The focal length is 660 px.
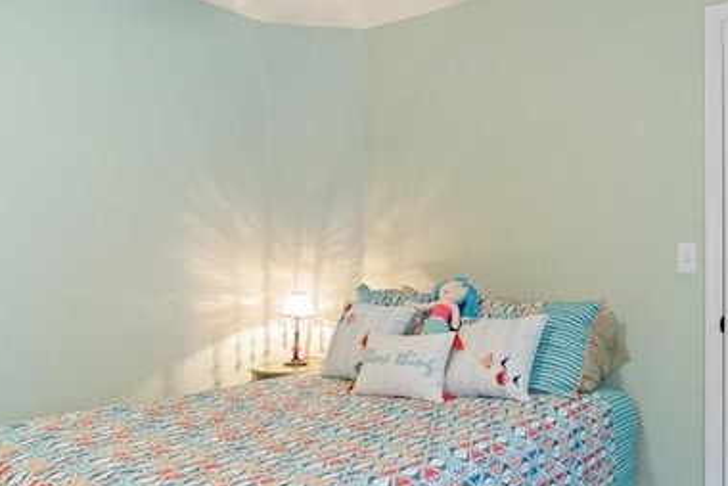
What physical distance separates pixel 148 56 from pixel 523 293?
196 centimetres

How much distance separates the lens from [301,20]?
3.55 metres

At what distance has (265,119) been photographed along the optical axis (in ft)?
11.7

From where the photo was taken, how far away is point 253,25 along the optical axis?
3556mm

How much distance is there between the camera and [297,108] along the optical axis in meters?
3.61

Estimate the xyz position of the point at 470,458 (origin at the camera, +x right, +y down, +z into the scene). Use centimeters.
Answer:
(27, 55, 164)

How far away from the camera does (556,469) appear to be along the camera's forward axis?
1.89 metres

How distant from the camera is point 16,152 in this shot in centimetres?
277

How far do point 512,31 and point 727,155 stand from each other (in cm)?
113

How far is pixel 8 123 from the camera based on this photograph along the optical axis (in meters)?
2.75

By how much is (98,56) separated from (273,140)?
0.89m

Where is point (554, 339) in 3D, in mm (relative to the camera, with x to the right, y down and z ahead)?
(693, 351, 2318)

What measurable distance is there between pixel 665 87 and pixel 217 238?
2.14m

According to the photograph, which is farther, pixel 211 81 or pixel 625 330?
pixel 211 81

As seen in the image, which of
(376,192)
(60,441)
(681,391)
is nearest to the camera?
(60,441)

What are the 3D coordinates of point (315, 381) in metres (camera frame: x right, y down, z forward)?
(-0.18, 0.55, 2.64)

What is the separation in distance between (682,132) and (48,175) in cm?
247

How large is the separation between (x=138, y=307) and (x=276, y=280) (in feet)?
2.36

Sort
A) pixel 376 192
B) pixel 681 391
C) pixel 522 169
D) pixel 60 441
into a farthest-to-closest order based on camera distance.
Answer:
1. pixel 376 192
2. pixel 522 169
3. pixel 681 391
4. pixel 60 441

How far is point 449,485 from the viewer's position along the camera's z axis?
1533 millimetres

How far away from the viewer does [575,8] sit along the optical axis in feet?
9.01

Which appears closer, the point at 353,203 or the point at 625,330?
the point at 625,330

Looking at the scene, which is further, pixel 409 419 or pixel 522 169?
pixel 522 169
